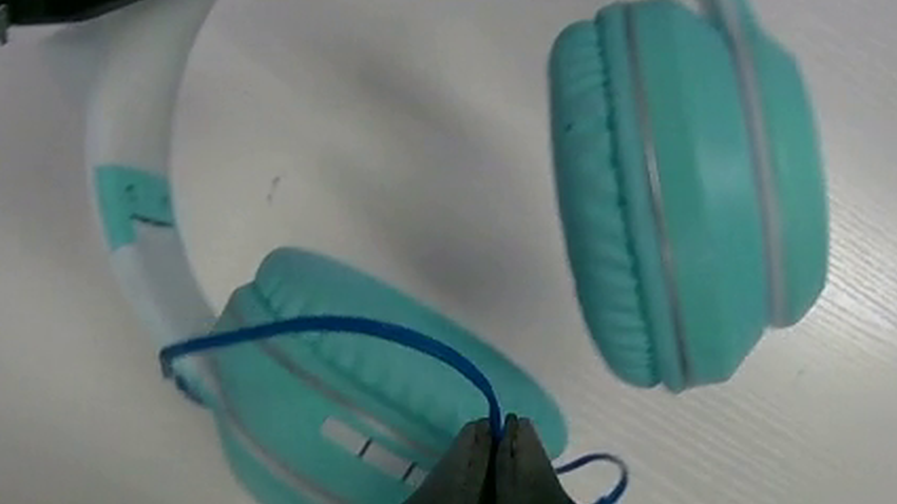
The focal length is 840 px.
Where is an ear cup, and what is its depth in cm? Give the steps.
Position in the image: (659, 190)
Opposite edges: (625, 4), (692, 384)
Apparent size = sqrt((692 - 625)**2 + (384 - 4)**2) = 386 px
Physical size ~ 8.2 cm
Depth = focal length * physical size / apparent size = 840 * 8.2 / 386 = 17.8 cm
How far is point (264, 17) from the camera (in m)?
0.369
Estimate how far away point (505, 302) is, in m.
0.372
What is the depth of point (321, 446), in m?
0.191
